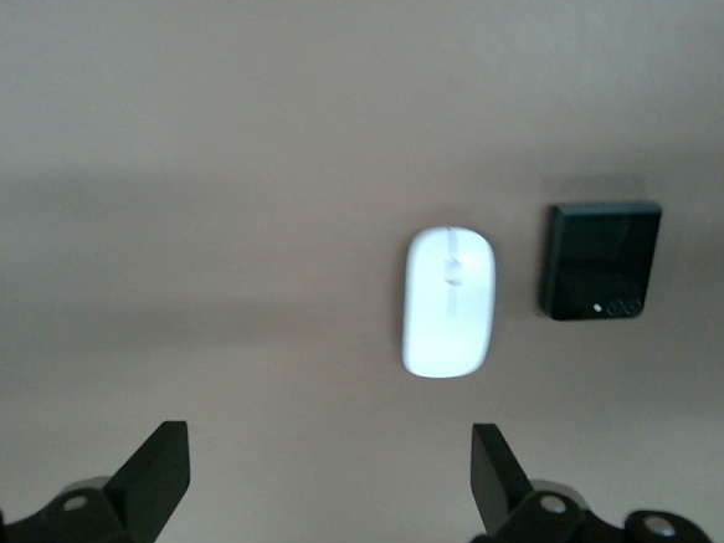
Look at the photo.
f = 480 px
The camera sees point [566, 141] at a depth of 319 mm.
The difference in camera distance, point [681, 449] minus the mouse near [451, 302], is 79 mm.
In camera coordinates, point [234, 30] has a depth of 286 mm.
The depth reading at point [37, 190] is 309 mm.
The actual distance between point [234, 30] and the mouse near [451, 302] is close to 220 mm.
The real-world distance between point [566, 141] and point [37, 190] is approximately 349 mm.
